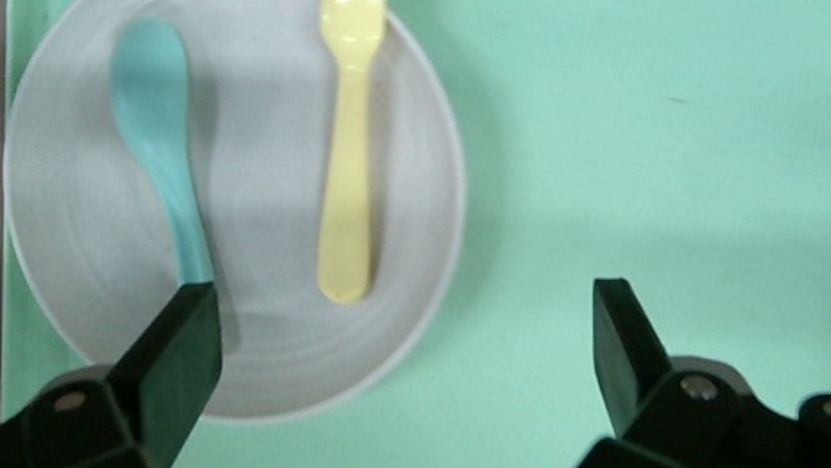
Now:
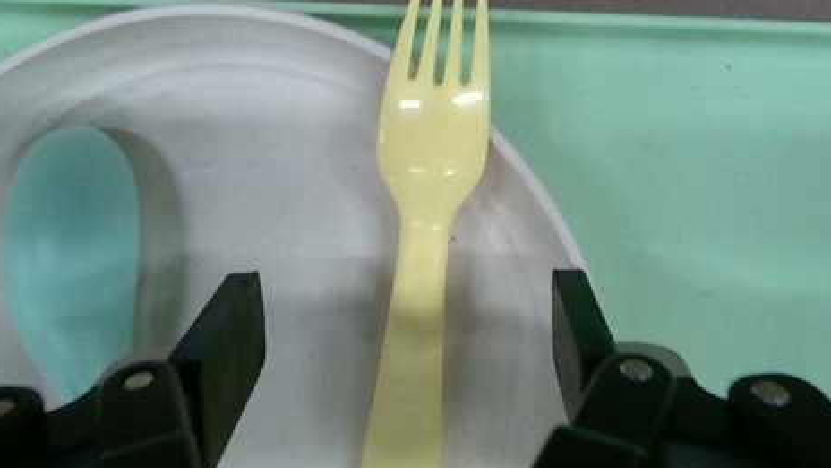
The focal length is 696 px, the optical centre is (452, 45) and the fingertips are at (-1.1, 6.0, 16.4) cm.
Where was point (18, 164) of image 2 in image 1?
[115, 40]
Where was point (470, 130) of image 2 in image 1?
[374, 12]
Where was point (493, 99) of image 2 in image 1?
out of view
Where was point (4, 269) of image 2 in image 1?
[112, 103]
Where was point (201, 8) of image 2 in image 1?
out of view
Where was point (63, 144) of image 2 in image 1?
[141, 28]
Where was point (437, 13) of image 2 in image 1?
out of view
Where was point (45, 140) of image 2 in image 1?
[130, 26]
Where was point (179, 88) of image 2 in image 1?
out of view
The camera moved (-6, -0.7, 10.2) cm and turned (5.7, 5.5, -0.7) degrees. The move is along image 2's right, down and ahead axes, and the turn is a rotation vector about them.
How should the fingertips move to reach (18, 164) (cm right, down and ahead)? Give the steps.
Same point in image 1: (115, 40)
Lens distortion: small
Without the rotation = (115, 40) rotated by (-5.7, -5.5, 0.7) degrees = (26, 106)
Disparity in y = 106 - 164 = -58 px
Pixels from centre = 106 - 45 = 61 px
Depth = (focal length * move down - pixels from centre * move ahead) / disparity = (696 * (-0.7) - 61 * 10.2) / (-58) = (-487.2 - 622.2) / (-58) = -1109.4 / (-58) = 19.1 cm
Right of the camera: about -12.1 cm
Down from the camera: about 3.3 cm
From the fingertips = (right, down, depth) - fingertips = (-12.1, 3.3, 19.1) - (-1.1, 6.0, 16.4) = (-11.0, -2.7, 2.7) cm
Would the fingertips close on that exact spot? no
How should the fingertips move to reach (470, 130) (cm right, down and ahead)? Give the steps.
Same point in image 1: (374, 12)
Lens distortion: small
Without the rotation = (374, 12) rotated by (-5.7, -5.5, 0.7) degrees = (305, 80)
Disparity in x = 305 - 470 = -165 px
Pixels from centre = 305 - 452 = -147 px
Depth = (focal length * move right - pixels from centre * move ahead) / disparity = (696 * (-6) - (-147) * 10.2) / (-165) = (-4176 - (-1499.4)) / (-165) = -2676.6 / (-165) = 16.2 cm
Right of the camera = (x - centre x) * depth / focal length = (470 - 452) * 16.2 / 696 = 0.4 cm
Down from the camera = (y - centre y) * depth / focal length = (130 - 45) * 16.2 / 696 = 2.0 cm
From the fingertips = (right, down, depth) - fingertips = (0.4, 2.0, 16.2) - (-1.1, 6.0, 16.4) = (1.5, -4.0, -0.2) cm
Would the fingertips close on that exact spot? no
